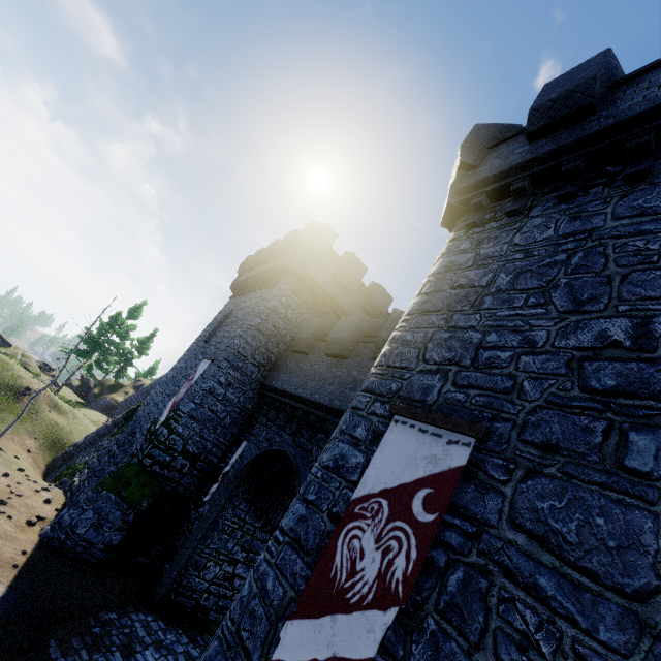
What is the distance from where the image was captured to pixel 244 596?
540 centimetres

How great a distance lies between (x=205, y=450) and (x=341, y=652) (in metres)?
12.7

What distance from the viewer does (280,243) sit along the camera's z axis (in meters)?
19.8

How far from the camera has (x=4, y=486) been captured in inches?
516

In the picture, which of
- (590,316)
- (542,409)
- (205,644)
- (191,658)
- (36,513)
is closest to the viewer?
(542,409)

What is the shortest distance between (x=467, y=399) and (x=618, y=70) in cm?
843

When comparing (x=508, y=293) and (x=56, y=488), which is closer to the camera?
(x=508, y=293)

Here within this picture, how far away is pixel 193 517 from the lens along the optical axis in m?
13.4

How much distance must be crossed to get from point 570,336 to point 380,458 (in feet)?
10.6

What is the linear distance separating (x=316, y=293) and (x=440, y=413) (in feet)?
43.9

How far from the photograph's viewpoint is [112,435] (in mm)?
19750

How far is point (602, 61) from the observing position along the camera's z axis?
22.8ft

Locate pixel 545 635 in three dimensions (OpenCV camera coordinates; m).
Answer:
(1.87, 2.64, 2.86)

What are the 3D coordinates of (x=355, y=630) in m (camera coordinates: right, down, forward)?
(0.29, 3.49, 3.84)

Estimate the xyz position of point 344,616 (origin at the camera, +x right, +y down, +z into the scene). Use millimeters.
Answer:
(170, 3487, 4035)

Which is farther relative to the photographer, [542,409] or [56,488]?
[56,488]

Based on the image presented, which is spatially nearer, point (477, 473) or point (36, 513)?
point (477, 473)

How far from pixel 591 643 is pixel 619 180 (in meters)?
6.73

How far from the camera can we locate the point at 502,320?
5.51 m

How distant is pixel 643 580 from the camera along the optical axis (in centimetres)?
270

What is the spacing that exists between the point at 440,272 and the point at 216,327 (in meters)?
16.3

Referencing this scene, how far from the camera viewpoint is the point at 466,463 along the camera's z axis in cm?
434

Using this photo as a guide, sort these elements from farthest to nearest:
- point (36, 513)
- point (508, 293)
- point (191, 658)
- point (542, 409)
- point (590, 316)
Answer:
1. point (36, 513)
2. point (191, 658)
3. point (508, 293)
4. point (590, 316)
5. point (542, 409)
